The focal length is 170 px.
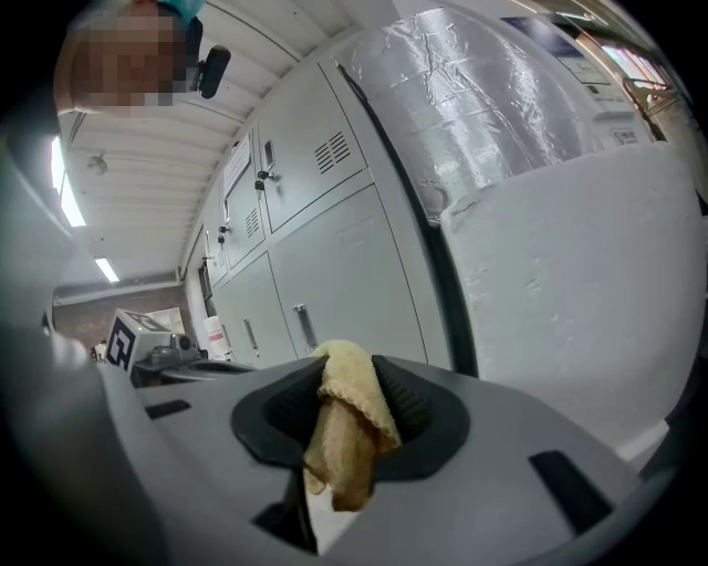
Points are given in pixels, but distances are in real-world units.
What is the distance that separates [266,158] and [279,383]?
50.8 centimetres

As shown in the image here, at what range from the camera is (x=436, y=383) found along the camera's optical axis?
65 mm

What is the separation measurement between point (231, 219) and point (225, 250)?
0.409 ft

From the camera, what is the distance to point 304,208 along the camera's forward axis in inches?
11.94

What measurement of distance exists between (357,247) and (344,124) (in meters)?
0.232

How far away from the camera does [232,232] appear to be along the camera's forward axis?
48.0 cm

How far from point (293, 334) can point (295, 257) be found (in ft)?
0.579

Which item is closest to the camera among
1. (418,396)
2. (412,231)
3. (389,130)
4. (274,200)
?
(418,396)

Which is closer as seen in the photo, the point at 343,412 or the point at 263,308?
the point at 343,412

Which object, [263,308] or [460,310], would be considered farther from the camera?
[263,308]

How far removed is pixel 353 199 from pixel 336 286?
0.146 meters

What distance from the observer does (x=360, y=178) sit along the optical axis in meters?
0.240

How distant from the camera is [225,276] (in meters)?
0.547

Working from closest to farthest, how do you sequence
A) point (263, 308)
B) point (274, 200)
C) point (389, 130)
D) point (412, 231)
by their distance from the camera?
point (412, 231)
point (389, 130)
point (274, 200)
point (263, 308)

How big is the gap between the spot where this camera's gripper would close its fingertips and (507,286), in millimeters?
150

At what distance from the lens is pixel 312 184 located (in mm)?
289

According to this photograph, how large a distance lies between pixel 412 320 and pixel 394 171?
0.214 m

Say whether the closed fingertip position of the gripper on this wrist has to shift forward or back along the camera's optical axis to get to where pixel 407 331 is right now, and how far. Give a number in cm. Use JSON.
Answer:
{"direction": "forward", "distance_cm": 12.3}

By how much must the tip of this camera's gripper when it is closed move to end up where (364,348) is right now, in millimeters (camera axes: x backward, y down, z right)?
(-162, 69, 26)

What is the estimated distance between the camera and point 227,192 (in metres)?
0.487

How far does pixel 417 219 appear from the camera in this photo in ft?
0.901

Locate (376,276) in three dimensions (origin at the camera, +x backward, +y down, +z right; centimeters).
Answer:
(-24.5, 0.0, 3.4)

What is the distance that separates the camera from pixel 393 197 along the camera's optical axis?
21.9cm

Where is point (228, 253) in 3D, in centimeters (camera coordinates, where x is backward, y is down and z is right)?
(-51.2, -8.3, -44.5)

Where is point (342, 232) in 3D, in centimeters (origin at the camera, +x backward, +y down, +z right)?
(-26.6, -7.2, -1.8)

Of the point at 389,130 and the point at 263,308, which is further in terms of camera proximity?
the point at 263,308

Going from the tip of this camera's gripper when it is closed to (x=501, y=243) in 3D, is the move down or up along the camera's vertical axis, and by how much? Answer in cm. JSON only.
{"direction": "up", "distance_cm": 8.2}
